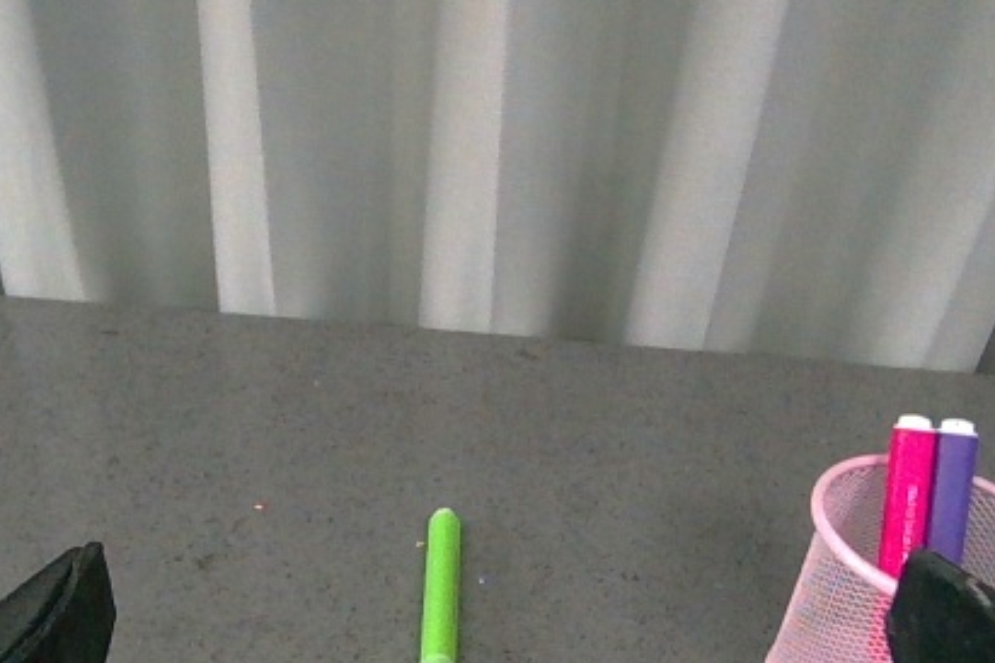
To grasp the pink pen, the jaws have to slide right.
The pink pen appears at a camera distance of 346 mm.
